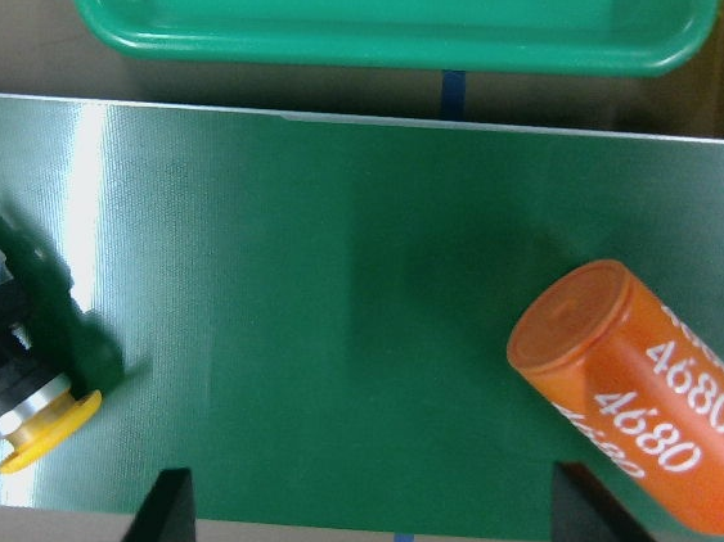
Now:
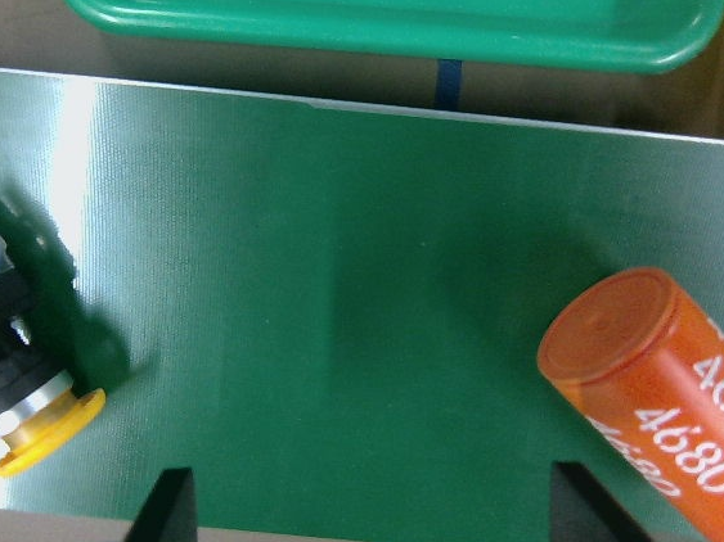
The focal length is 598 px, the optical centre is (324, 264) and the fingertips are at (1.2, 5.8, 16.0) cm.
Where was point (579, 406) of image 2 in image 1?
[545, 393]
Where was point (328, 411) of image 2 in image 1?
[314, 406]
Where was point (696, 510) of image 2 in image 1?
[661, 490]
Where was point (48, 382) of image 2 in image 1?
[47, 384]
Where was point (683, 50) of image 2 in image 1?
[678, 53]
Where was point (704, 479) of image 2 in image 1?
[664, 459]
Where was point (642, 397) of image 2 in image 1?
[600, 382]
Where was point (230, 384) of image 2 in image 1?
[220, 384]
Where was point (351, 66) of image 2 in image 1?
[359, 80]
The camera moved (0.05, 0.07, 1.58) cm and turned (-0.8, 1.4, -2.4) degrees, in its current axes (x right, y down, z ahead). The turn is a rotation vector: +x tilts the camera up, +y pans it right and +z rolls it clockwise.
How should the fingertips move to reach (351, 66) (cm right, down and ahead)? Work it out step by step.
Same point in image 1: (359, 80)
Lens distortion: small, but there's too little parallax to triangulate reliably
Estimated depth ≈ 24.6 cm
Right of the camera = (x - centre x) · depth / focal length = (351 - 324) · 24.6 / 598 = 1.1 cm
Down from the camera = (y - centre y) · depth / focal length = (66 - 264) · 24.6 / 598 = -8.1 cm
From the fingertips = (right, down, depth) - fingertips = (1.1, -8.1, 24.6) - (1.2, 5.8, 16.0) = (-0.1, -13.9, 8.6) cm
Would the fingertips close on that exact spot? no
